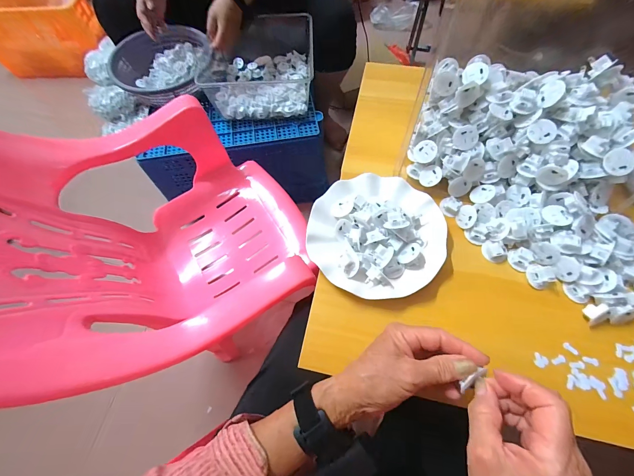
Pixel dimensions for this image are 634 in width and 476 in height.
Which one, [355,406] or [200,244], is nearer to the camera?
[355,406]

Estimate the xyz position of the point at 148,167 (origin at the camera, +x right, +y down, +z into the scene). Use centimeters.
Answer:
(-48.6, -20.3, 82.5)

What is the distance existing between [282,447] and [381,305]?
184 mm

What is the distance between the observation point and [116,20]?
0.91 meters

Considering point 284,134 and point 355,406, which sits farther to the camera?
point 284,134

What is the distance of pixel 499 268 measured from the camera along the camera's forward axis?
1.274 feet

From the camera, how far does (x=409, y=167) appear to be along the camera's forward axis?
0.45 metres

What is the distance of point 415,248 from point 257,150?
1.993 ft

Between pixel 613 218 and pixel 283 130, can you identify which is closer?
pixel 613 218

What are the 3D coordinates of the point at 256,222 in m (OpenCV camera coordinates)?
(-0.151, -0.039, 0.716)

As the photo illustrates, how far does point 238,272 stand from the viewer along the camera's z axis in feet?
2.27

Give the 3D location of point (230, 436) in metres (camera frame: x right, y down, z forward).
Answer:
(-0.085, 0.194, 0.279)

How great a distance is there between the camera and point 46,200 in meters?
0.50

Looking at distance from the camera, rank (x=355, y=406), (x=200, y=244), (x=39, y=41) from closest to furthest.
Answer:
(x=355, y=406), (x=200, y=244), (x=39, y=41)

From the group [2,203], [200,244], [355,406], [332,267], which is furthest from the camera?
[200,244]

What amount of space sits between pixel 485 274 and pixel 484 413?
0.20 metres

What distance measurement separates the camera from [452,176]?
1.365 feet

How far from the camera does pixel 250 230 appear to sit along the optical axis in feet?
2.35

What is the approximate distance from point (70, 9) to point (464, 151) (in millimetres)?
1647

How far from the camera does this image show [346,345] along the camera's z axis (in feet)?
1.16

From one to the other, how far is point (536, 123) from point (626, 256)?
0.20m

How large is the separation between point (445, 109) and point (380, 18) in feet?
4.85

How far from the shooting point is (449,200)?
0.42 metres
